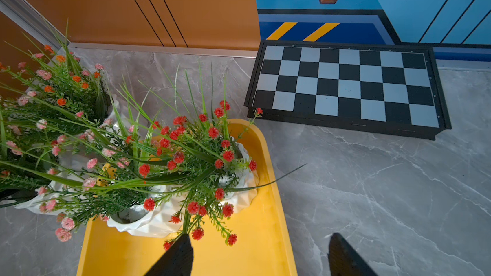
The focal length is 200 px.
Would a ruler show the board at (346,84) as wider than 300 millimeters? Yes or no? -> no
What is the longest dimension of the board at (346,84) (millimetres)? Roughly is fine. -> 316 millimeters
How far back from the lens is the board at (346,84) (millimetres)? Roughly is fine. -> 338 millimeters
